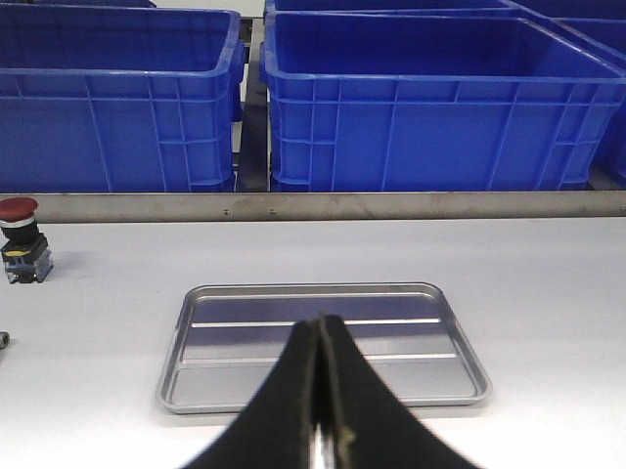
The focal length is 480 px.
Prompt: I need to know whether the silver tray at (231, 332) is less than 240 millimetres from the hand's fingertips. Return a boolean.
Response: False

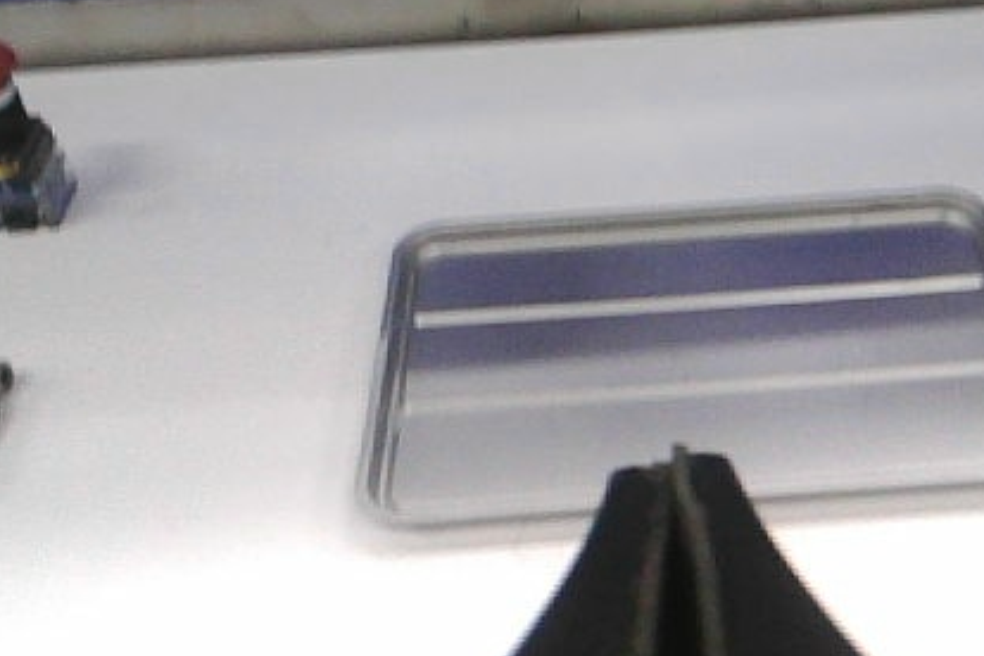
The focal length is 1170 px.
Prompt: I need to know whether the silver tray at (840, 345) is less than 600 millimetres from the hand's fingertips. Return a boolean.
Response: True

